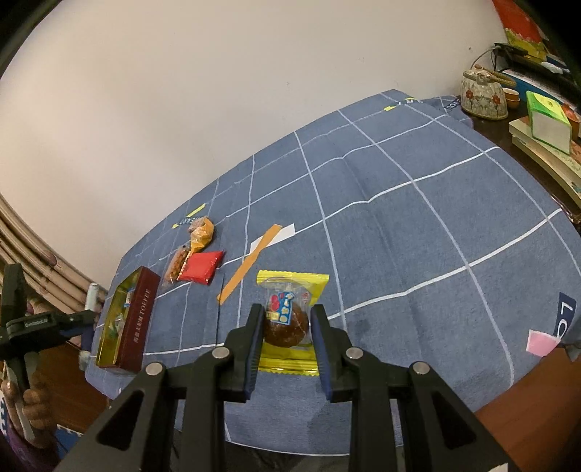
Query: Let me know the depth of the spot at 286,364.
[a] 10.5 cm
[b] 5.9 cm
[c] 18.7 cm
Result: [a]
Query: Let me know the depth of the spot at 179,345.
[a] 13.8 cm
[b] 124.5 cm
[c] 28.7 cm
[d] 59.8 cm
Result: [c]
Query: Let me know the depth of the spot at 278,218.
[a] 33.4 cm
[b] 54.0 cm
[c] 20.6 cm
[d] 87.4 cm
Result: [a]
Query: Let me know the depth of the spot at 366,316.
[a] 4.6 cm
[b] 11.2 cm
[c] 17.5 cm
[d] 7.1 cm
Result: [c]
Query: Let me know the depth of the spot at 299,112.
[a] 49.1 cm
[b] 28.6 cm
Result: [a]
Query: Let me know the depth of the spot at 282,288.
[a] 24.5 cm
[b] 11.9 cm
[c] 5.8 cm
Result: [b]
